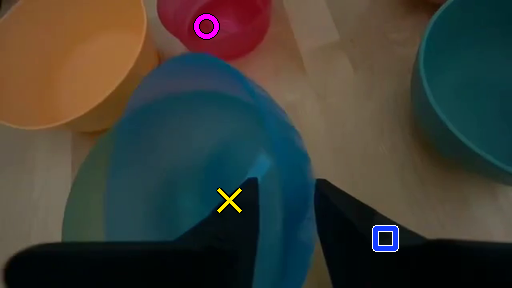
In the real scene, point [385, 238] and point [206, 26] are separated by 295 mm, point to point.
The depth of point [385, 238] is 60 mm.
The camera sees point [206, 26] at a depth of 294 mm.
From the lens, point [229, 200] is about 82 mm away.
